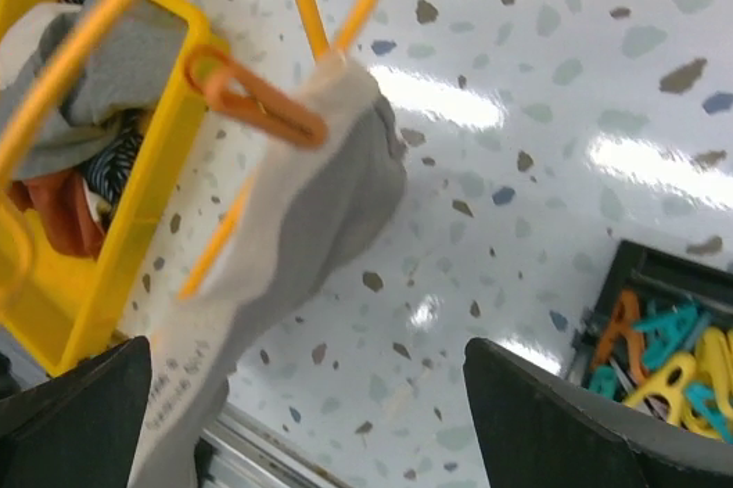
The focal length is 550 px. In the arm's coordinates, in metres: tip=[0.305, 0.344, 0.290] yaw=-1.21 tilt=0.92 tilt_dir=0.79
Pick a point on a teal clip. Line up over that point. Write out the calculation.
Teal clip: at (699, 395)
Going straight down, the gripper lands at: (493, 287)
Error right in the picture ≈ 0.122 m
Error up in the picture ≈ -0.056 m
Picture right, in the arm's axes = (cos(yaw), sin(yaw)) = (cos(-1.21), sin(-1.21)) = (0.353, -0.936)
Picture up, in the arm's axes = (-sin(yaw), cos(yaw)) = (0.936, 0.353)
Move = error right · picture right + error up · picture up = 0.122 · (0.353, -0.936) + (-0.056) · (0.936, 0.353) = (-0.009, -0.134) m
New position = tip + move = (0.305, 0.344) + (-0.009, -0.134) = (0.296, 0.210) m
Distance to move = √((-0.009)² + (-0.134)²) = 0.134 m
Already lined up (within 0.02 m)? 0.134 ≥ 0.02, so no
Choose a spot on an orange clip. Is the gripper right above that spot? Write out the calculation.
Orange clip: at (268, 110)
Going straight down, the gripper lands at: (493, 287)
Error right in the picture ≈ -0.032 m
Error up in the picture ≈ 0.074 m
Picture right, in the arm's axes = (cos(yaw), sin(yaw)) = (cos(-1.21), sin(-1.21)) = (0.353, -0.936)
Picture up, in the arm's axes = (-sin(yaw), cos(yaw)) = (0.936, 0.353)
Move = error right · picture right + error up · picture up = -0.032 · (0.353, -0.936) + 0.074 · (0.936, 0.353) = (0.058, 0.056) m
New position = tip + move = (0.305, 0.344) + (0.058, 0.056) = (0.363, 0.400) m
Distance to move = √(0.058² + 0.056²) = 0.081 m
Lined up (within 0.02 m)? 0.081 ≥ 0.02, so no
